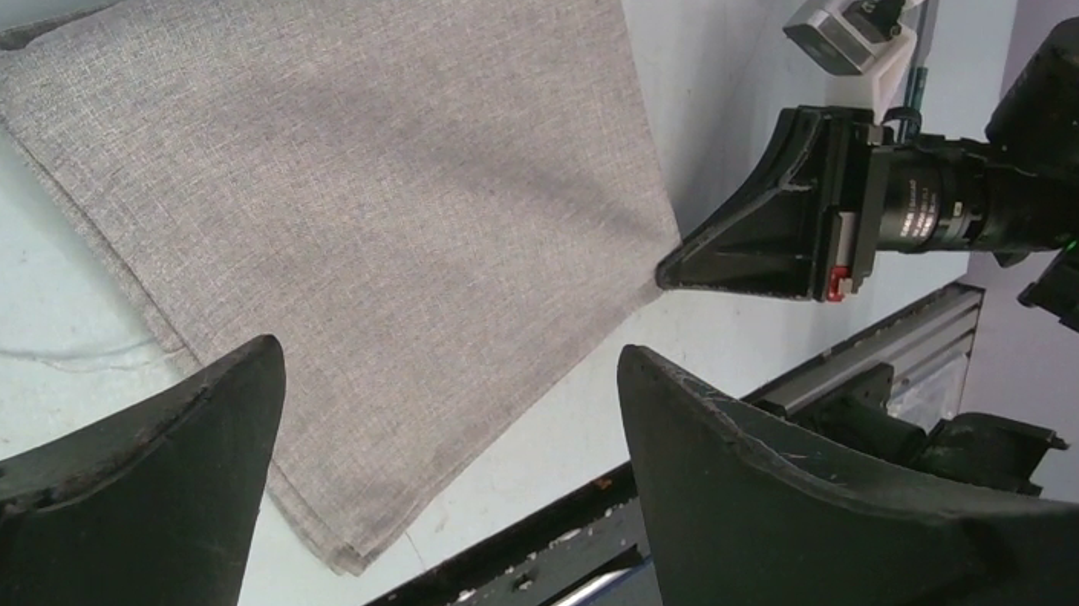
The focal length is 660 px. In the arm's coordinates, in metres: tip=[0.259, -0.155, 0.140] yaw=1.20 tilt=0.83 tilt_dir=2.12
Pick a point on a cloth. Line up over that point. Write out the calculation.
Cloth: at (331, 133)
Spot straight below the gripper: (261, 259)
Offset right in the image ≈ 0.031 m
Offset up in the image ≈ 0.047 m
Image right, in the arm's axes = (cos(yaw), sin(yaw)) = (cos(1.20), sin(1.20)) = (0.362, 0.932)
Image up, in the arm's axes = (-sin(yaw), cos(yaw)) = (-0.932, 0.362)
Move = offset right * image right + offset up * image up = 0.031 * (0.362, 0.932) + 0.047 * (-0.932, 0.362) = (-0.033, 0.046) m
New position = tip + move = (0.259, -0.155) + (-0.033, 0.046) = (0.226, -0.109) m
Length of the move = sqrt((-0.033)^2 + 0.046^2) = 0.057 m
Lined up already (within 0.02 m)? 0.057 >= 0.02, so no
